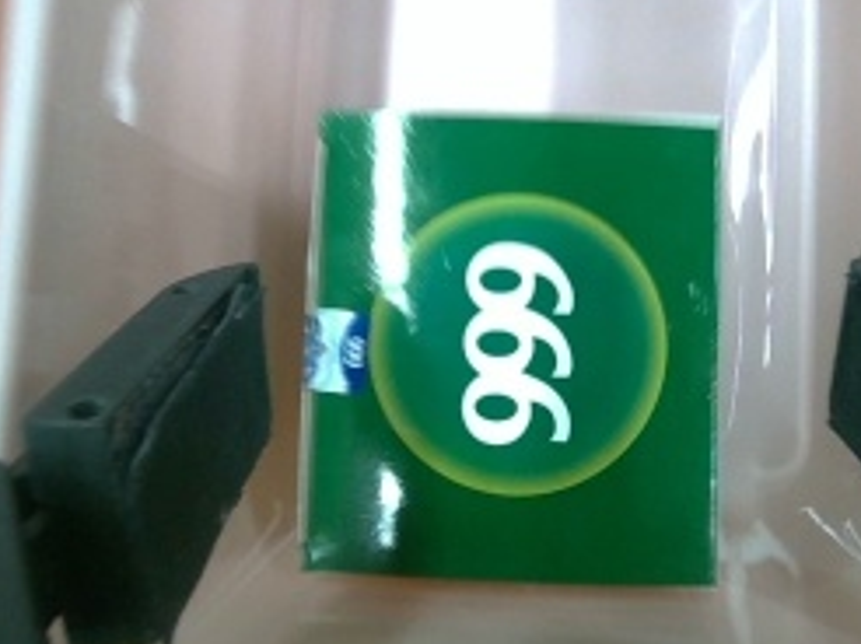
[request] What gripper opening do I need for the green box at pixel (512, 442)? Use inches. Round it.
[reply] Best guess: 3in.
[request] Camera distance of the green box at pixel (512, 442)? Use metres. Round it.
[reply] 0.14m or so.
